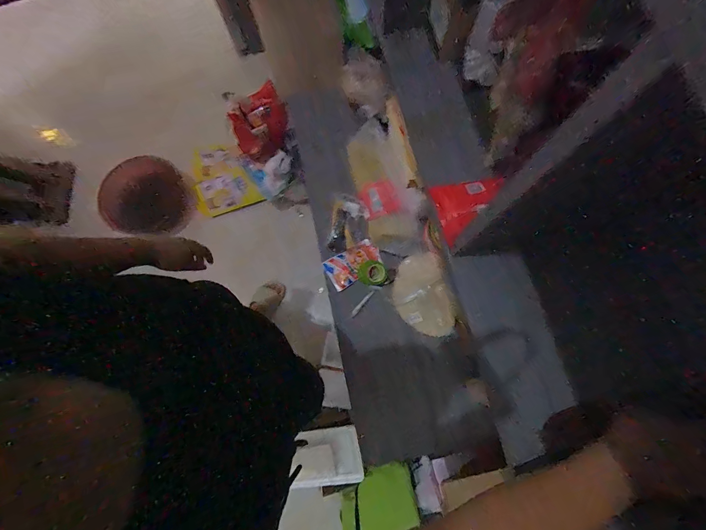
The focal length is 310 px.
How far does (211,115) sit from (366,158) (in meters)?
0.64

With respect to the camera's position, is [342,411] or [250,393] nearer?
[250,393]

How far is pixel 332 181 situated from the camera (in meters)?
1.36

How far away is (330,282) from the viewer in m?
0.91

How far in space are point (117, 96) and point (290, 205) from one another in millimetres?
735

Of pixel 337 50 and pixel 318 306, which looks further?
pixel 318 306

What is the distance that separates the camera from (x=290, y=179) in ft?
4.43

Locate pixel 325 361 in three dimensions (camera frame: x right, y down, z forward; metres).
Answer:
(-0.102, 0.363, 1.166)

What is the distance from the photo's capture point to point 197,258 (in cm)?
64.4

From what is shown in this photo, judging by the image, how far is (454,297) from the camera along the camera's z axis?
82.1cm

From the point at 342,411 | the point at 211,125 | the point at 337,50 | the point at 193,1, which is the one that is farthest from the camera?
the point at 211,125

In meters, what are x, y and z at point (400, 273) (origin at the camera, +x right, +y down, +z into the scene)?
(0.135, 0.023, 0.885)

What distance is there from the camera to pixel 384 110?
882 mm

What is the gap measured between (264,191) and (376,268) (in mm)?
769

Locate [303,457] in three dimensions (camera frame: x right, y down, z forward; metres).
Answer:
(-0.160, 0.615, 0.995)

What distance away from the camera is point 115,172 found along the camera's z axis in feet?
4.38

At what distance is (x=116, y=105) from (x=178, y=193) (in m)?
0.39

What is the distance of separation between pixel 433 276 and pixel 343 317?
0.28m

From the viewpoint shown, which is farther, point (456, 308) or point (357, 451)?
point (357, 451)

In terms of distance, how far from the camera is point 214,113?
1.17 m

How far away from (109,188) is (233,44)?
93.1cm

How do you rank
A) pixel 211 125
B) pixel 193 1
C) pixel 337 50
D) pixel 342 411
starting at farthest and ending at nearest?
pixel 211 125 > pixel 342 411 > pixel 337 50 > pixel 193 1

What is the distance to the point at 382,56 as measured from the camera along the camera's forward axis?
0.77 meters
